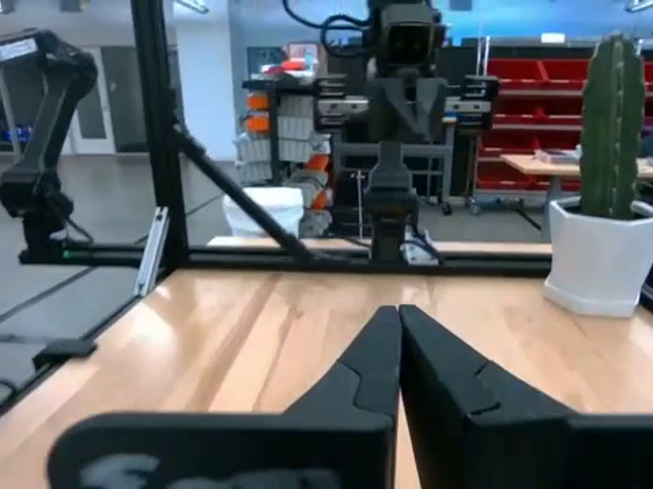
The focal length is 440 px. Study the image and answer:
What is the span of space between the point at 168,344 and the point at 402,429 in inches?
11.72

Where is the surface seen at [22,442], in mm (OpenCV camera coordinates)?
(-255, 167, 382)

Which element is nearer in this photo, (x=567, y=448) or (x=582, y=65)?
(x=567, y=448)

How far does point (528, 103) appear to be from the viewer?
405.4 cm

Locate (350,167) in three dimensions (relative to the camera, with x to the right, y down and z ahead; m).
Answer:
(0.229, -0.718, 4.121)

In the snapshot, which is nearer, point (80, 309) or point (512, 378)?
point (512, 378)

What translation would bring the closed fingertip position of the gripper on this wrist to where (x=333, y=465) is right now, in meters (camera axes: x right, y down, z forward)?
(-0.017, -0.001, -0.073)

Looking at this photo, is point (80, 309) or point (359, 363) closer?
point (359, 363)

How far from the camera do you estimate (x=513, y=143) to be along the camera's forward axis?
4130mm

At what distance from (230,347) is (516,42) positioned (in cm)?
453.5

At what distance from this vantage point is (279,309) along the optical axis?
61.3 centimetres

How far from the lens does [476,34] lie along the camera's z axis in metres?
4.42

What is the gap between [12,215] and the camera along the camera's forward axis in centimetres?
76.7

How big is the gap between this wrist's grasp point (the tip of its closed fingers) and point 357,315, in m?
0.49

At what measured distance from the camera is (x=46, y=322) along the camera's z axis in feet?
7.88

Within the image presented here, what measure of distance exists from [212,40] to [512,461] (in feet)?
20.52

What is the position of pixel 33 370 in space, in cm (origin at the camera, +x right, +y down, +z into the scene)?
(-31.5, 13.6, 48.9)

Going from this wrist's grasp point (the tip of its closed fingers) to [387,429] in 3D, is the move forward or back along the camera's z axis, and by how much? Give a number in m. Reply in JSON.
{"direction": "back", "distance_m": 0.073}

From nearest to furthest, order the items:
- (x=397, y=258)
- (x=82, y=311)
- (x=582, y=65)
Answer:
(x=397, y=258) → (x=82, y=311) → (x=582, y=65)

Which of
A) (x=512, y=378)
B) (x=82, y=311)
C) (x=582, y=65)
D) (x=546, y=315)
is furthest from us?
(x=582, y=65)

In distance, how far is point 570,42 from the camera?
4.00 meters

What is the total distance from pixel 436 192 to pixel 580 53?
1863mm

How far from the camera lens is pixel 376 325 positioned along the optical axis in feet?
0.30

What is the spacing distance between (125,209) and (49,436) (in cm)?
439.5

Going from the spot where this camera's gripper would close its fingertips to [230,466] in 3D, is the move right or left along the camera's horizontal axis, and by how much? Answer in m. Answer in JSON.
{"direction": "left", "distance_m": 0.025}

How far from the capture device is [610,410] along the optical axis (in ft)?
1.29

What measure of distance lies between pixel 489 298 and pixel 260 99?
232.2cm
